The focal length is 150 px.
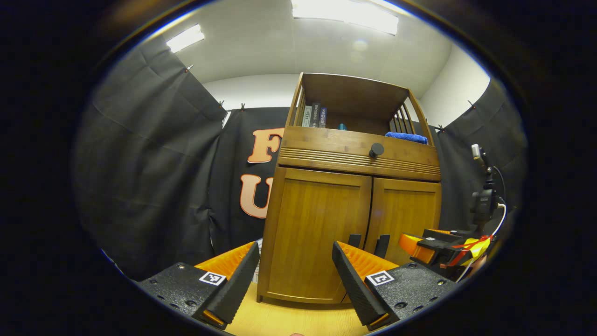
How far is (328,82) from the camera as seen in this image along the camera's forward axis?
665mm

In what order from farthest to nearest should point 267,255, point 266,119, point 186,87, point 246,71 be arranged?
point 246,71 → point 266,119 → point 186,87 → point 267,255

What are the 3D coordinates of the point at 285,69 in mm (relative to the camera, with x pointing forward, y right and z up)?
(1935, -200, 1873)

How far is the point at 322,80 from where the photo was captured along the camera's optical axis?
0.658 m

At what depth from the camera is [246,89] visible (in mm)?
1945

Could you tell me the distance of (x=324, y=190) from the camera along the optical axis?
39.6 centimetres

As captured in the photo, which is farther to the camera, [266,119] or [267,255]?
[266,119]

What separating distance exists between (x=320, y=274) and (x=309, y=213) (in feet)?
0.718

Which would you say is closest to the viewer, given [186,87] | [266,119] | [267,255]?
[267,255]

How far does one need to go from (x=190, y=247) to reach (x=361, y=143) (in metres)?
1.174

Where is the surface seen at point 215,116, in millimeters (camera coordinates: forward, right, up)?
(1081, -713, 524)

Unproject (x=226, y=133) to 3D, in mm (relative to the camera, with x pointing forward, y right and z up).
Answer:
(1122, -601, 347)

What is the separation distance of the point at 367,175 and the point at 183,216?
1.039m

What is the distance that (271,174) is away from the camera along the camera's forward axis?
0.958 metres

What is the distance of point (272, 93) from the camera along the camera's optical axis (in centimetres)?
185.1

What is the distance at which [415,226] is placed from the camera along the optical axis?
1.000ft

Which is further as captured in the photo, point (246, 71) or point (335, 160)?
point (246, 71)

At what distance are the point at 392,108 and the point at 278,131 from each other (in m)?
0.799

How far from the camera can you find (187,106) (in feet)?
2.433

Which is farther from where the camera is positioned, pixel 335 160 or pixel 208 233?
pixel 208 233

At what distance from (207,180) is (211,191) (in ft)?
0.323

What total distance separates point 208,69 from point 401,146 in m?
3.211

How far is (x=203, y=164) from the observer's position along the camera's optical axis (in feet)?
3.030
